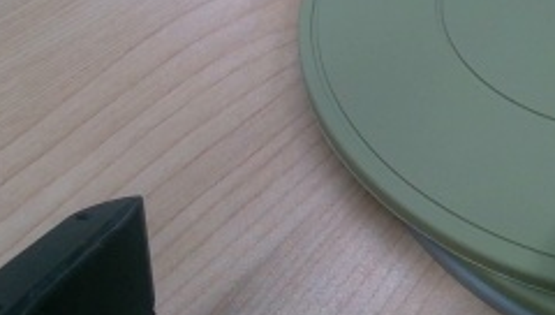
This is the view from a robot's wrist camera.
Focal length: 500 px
what is distance of the point at x=493, y=10 to the camera
Round it.
=> It's 0.13 m away.
Depth to the point at x=75, y=91, please. Round it.
=> 0.16 m from the camera.
Measure the point at x=317, y=110 to the point at x=123, y=121, straight line. Round it.
=> My estimate is 0.06 m.
how far apart the point at x=172, y=184 and the point at x=75, y=91
Round it.
=> I'd say 0.05 m.
Give me the depth of the point at x=317, y=110. Round it.
=> Estimated at 0.11 m.
